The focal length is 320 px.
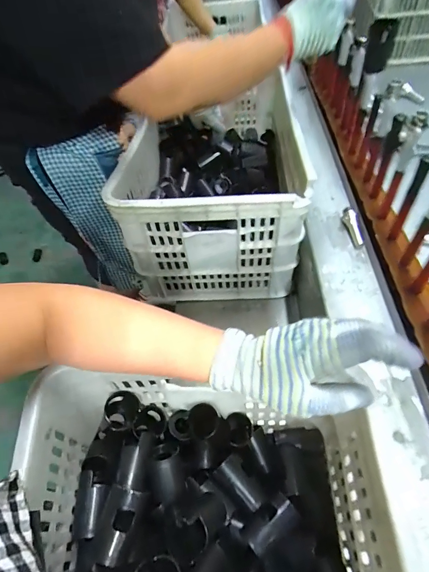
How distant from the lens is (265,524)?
15.05 inches

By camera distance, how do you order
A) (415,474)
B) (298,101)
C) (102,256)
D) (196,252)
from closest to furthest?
1. (415,474)
2. (196,252)
3. (102,256)
4. (298,101)

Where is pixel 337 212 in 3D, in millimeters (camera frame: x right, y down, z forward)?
(233, -138, 613)

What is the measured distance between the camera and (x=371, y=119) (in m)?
0.567

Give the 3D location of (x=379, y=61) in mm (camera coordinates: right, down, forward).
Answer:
(267, -363, 525)

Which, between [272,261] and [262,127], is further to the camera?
[262,127]

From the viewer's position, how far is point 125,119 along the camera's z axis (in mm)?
577

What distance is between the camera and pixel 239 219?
20.90 inches

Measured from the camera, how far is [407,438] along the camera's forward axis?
37.7 cm

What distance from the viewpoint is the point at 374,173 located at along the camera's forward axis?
56.8 centimetres

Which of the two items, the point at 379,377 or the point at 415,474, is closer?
the point at 415,474

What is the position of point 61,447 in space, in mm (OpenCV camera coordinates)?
(-171, 180, 362)

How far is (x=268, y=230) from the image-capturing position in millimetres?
562

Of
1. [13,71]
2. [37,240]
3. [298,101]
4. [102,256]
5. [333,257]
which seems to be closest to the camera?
[13,71]

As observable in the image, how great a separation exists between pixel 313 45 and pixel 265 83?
33.5 centimetres

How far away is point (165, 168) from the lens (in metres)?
0.859

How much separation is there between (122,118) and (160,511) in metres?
0.592

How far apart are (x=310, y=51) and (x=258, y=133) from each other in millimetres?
359

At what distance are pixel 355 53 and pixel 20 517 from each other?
83.8 centimetres

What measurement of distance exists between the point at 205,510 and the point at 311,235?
0.443 m

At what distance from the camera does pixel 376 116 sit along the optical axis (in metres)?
0.552

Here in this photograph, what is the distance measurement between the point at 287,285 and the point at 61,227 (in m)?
0.532

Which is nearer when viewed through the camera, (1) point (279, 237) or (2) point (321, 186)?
(1) point (279, 237)
